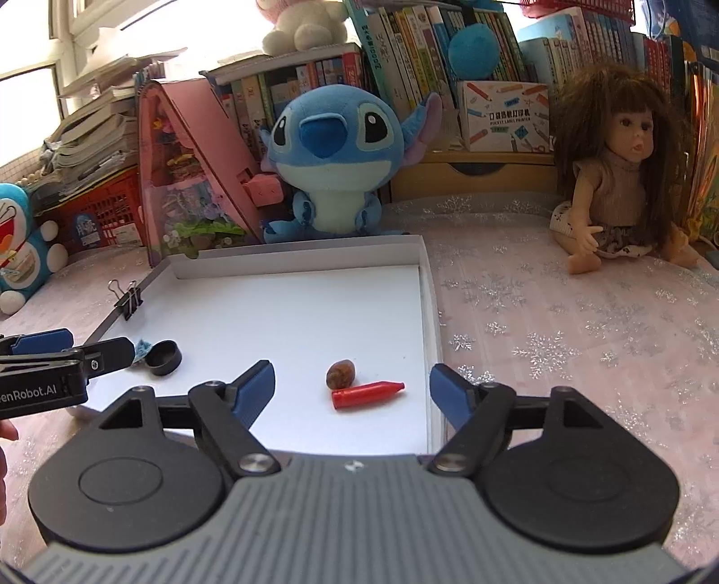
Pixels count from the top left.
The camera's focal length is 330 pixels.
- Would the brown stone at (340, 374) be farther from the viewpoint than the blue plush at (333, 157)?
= No.
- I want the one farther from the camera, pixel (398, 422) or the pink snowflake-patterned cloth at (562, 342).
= pink snowflake-patterned cloth at (562, 342)
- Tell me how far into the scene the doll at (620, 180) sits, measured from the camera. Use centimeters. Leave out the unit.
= 27.1
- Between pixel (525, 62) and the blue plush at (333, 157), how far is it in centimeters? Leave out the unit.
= 33.3
